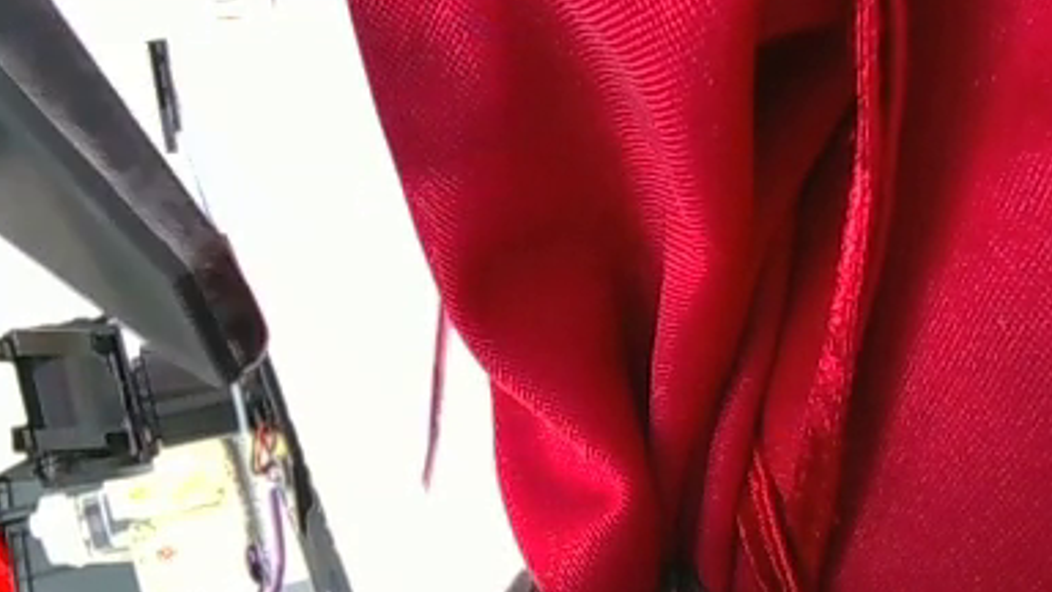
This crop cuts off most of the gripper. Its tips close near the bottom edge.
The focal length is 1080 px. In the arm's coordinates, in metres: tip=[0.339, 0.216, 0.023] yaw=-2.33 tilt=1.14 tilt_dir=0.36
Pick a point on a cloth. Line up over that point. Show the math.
Cloth: pixel (954, 193)
Spot straight below the gripper: (703, 563)
Error right in the image: about 0.042 m
Error up in the image: about 0.062 m
Image right, in the arm's axes = (cos(yaw), sin(yaw)) = (cos(-2.33), sin(-2.33)) = (-0.688, -0.725)
Image up, in the arm's axes = (-sin(yaw), cos(yaw)) = (0.725, -0.688)
Move = error right * image right + error up * image up = 0.042 * (-0.688, -0.725) + 0.062 * (0.725, -0.688) = (0.016, -0.073) m
Goal = tip + move = (0.339, 0.216) + (0.016, -0.073) = (0.355, 0.143) m
Distance to move = sqrt(0.016^2 + (-0.073)^2) = 0.075 m
Lined up to begin with (within 0.02 m)? 0.075 >= 0.02, so no
